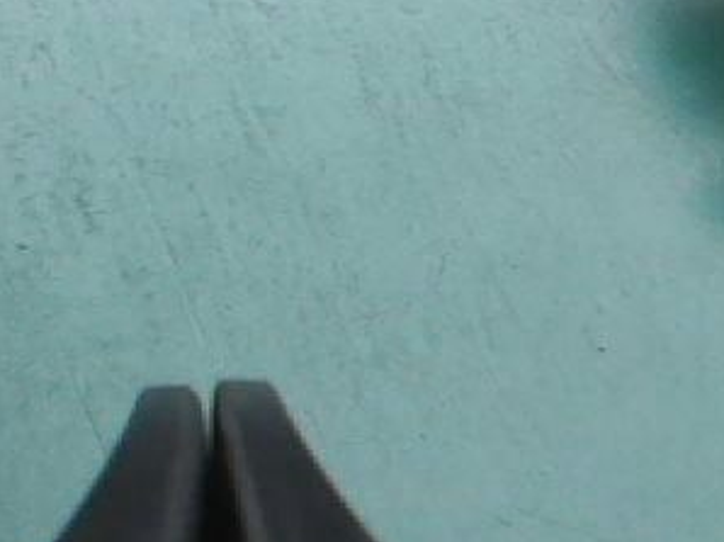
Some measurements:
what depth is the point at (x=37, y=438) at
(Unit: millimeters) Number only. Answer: 333
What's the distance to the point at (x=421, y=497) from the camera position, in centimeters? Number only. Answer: 34.7
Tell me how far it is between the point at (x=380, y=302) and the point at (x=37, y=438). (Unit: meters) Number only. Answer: 0.115
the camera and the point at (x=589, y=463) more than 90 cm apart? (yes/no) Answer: No
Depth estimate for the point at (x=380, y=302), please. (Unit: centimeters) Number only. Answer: 38.5
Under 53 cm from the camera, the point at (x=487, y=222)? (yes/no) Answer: Yes
